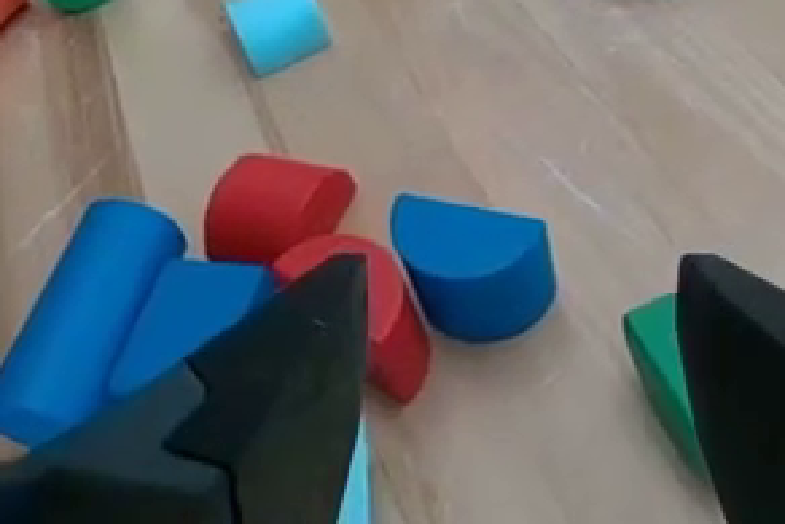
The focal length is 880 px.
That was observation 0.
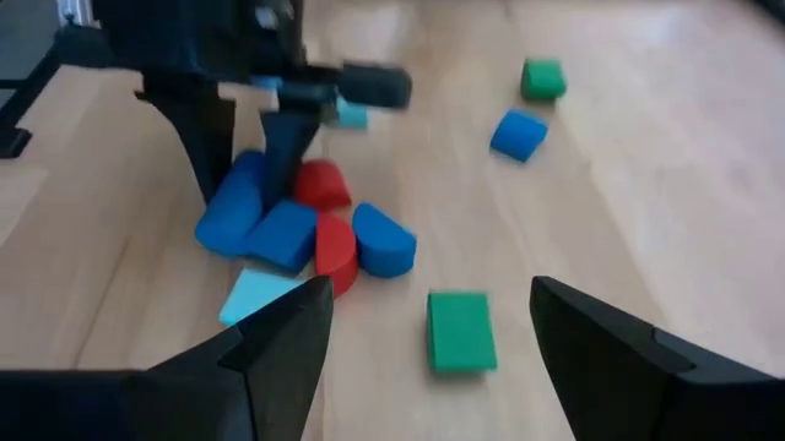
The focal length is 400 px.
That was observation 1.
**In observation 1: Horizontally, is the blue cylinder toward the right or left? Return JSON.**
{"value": "right"}

